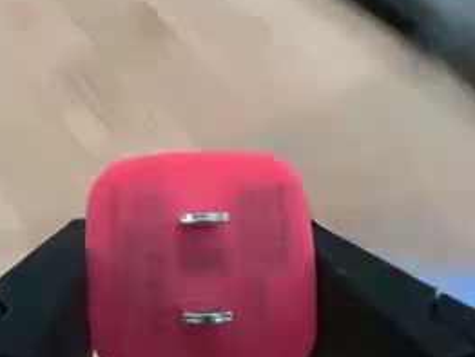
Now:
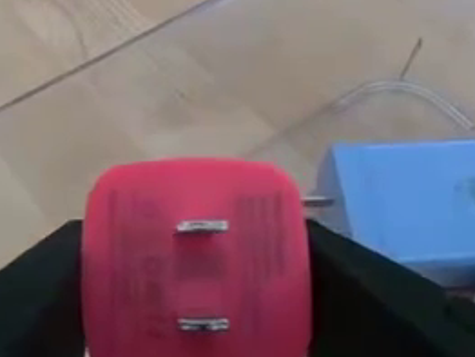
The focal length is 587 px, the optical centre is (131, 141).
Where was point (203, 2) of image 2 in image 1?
[232, 125]
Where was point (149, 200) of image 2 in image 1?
moved
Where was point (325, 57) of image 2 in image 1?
[340, 186]
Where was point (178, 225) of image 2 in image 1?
moved
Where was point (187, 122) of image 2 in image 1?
hidden
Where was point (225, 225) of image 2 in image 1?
moved
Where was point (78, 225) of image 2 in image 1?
on the gripper
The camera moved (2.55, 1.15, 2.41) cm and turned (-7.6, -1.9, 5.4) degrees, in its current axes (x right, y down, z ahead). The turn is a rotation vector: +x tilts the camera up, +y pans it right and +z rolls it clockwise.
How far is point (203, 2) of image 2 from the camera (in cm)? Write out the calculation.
In image 1: (232, 125)
Lens distortion: small
Without the rotation = (232, 125) rotated by (7.6, 1.9, -5.4) degrees = (248, 35)
Shift in x = 248 − 203 = 45 px
Pixels from centre = 248 − 131 = 117 px
Depth = (focal length × move right − pixels from centre × move ahead) ÷ shift = (587 × 2.55 − 117 × 2.41) ÷ 45 = (1496.85 − 281.97) ÷ 45 = 1214.88 ÷ 45 = 27.0 cm
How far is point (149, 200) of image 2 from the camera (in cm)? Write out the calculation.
In image 1: it moved, so can't triangulate
Depth ≈ 8.9 cm
